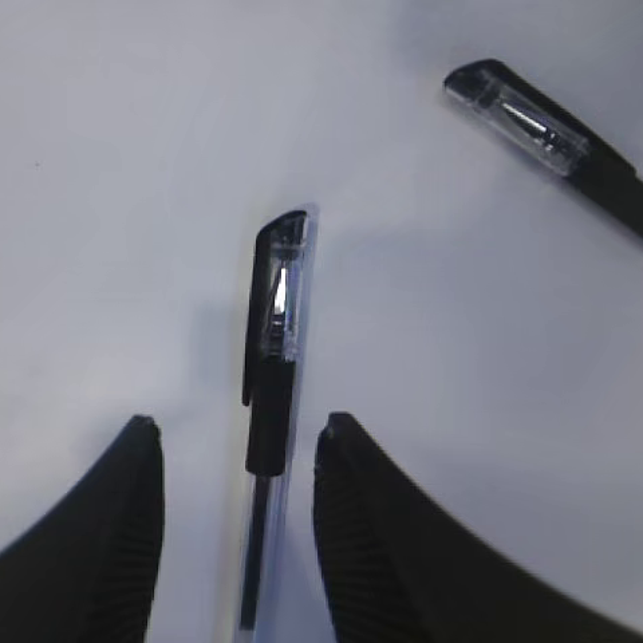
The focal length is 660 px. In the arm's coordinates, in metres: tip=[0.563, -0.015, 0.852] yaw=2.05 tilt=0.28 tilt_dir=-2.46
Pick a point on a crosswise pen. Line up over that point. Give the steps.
Crosswise pen: at (273, 362)
Going straight down, the gripper lands at: (242, 365)
Gap right in the picture ≈ 0.008 m
Gap up in the picture ≈ 0.002 m
Picture right, in the arm's axes = (cos(yaw), sin(yaw)) = (cos(2.05), sin(2.05)) = (-0.461, 0.887)
Picture up, in the arm's axes = (-sin(yaw), cos(yaw)) = (-0.887, -0.461)
Move = gap right × picture right + gap up × picture up = 0.008 × (-0.461, 0.887) + 0.002 × (-0.887, -0.461) = (-0.005, 0.006) m
Target = tip + move = (0.563, -0.015) + (-0.005, 0.006) = (0.558, -0.009) m
Length of the move = √((-0.005)² + 0.006²) = 0.008 m
Lined up before moving (within 0.02 m)? 0.008 < 0.02, so yes
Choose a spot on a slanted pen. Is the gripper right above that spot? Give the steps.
Slanted pen: at (560, 135)
Going straight down, the gripper lands at: (242, 365)
Gap right in the picture ≈ 0.077 m
Gap up in the picture ≈ 0.058 m
Picture right, in the arm's axes = (cos(yaw), sin(yaw)) = (cos(2.05), sin(2.05)) = (-0.461, 0.887)
Picture up, in the arm's axes = (-sin(yaw), cos(yaw)) = (-0.887, -0.461)
Move = gap right × picture right + gap up × picture up = 0.077 × (-0.461, 0.887) + 0.058 × (-0.887, -0.461) = (-0.087, 0.042) m
Target = tip + move = (0.563, -0.015) + (-0.087, 0.042) = (0.476, 0.027) m
Length of the move = √((-0.087)² + 0.042²) = 0.097 m
Lined up (within 0.02 m)? 0.097 ≥ 0.02, so no
